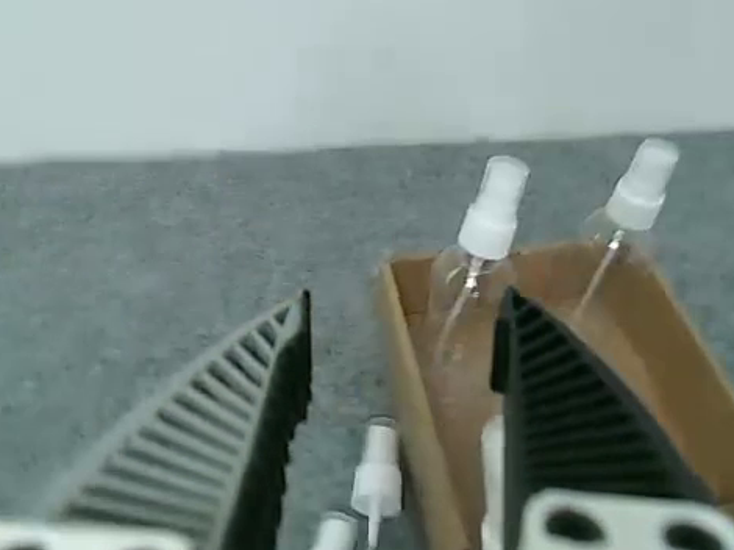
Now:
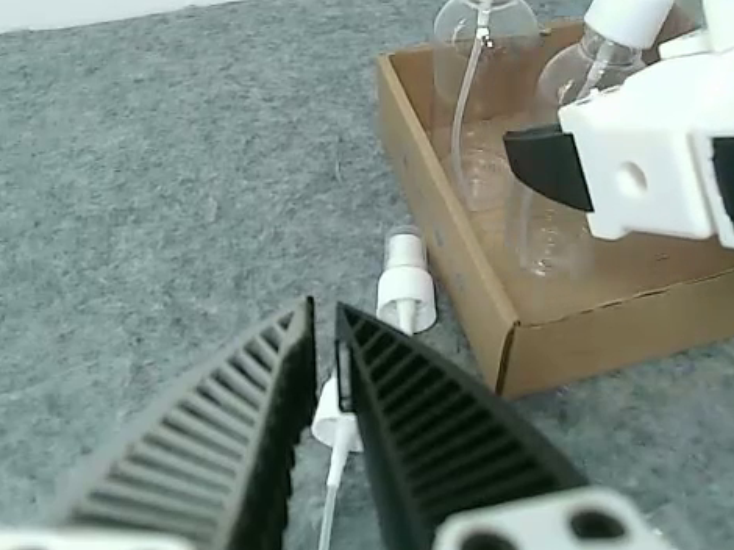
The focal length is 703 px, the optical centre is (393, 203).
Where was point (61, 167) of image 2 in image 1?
[93, 312]
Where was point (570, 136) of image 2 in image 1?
hidden
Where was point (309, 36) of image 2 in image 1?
[322, 200]
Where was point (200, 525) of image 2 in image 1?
on the gripper
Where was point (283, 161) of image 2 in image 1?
hidden
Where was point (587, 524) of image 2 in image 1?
on the gripper
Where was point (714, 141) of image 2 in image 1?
hidden
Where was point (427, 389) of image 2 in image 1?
on the gripper
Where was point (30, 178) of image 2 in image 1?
[64, 318]
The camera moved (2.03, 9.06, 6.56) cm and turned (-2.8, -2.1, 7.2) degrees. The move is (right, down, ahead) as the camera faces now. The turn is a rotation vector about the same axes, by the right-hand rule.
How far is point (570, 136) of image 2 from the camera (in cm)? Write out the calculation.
Match in image 1: hidden, so can't triangulate
Estimated depth ~ 20.1 cm
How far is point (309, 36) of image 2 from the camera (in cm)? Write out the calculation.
Match in image 1: (322, 200)
Lens distortion: small
With the camera's turn undone = (322, 200) rotated by (2.8, 2.1, -7.2) degrees = (346, 173)
Disparity in y = 173 - 36 = 137 px
Pixels from centre = 173 - 203 = -30 px
Depth = (focal length * move down - pixels from centre * move ahead) / disparity = (703 * 9.06 - (-30) * 6.56) / 137 = (6369.18 - (-196.8)) / 137 = 6565.98 / 137 = 47.9 cm
